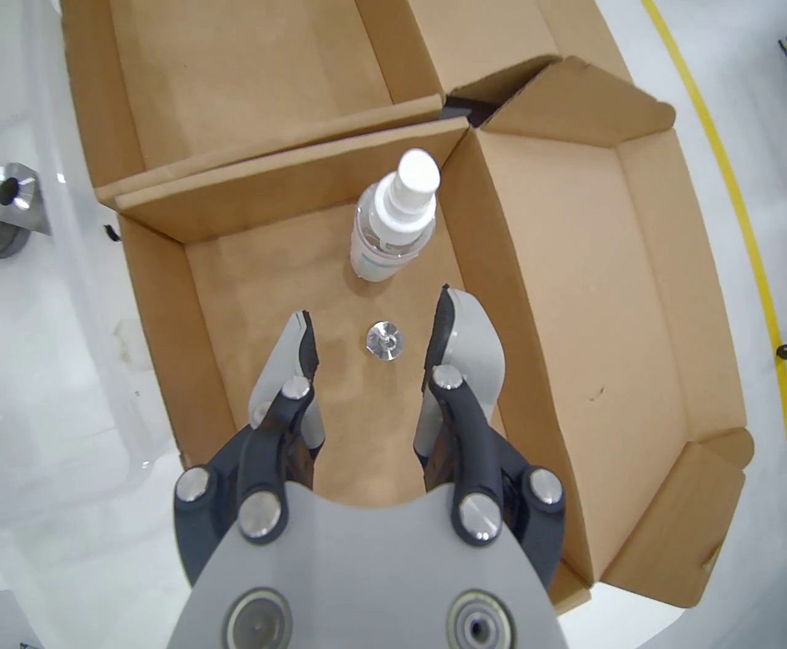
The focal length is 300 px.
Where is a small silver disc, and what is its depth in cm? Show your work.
Position in the image: (385, 338)
Opposite edges: (384, 321), (384, 361)
Size in the image = 361 - 321 = 40 px
Real size: about 3.1 cm
Depth = focal length * real size / size in the image = 300 * 3.1 / 40 = 23.2 cm
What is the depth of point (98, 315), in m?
0.127
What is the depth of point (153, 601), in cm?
21.3
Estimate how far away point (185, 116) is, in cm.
22.1
